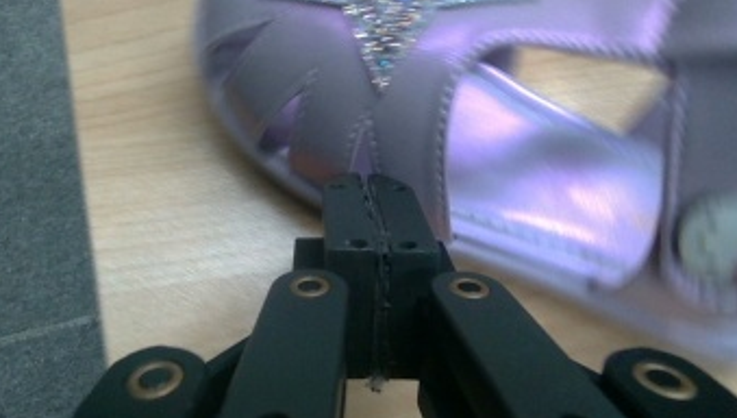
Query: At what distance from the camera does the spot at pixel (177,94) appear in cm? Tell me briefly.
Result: I'd say 12.8 cm.
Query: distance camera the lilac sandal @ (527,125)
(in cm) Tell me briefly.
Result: Somewhere near 11.9 cm.
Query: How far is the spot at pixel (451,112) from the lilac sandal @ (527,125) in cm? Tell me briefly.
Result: About 2.0 cm, straight-line.
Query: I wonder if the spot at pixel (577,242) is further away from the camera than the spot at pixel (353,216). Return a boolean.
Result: True
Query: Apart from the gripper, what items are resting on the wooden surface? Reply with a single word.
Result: Sandal
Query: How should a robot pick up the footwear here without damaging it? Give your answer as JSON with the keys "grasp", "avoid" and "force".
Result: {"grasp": "open the fingers and pinch a plain strap or the side edge", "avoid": "the glittery decoration", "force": "gentle"}
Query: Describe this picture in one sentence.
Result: A black gripper with closed fingers is in front of a shiny lilac sandal with a glittery decoration, which rests on a light wood surface.
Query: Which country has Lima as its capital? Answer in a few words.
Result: Peru
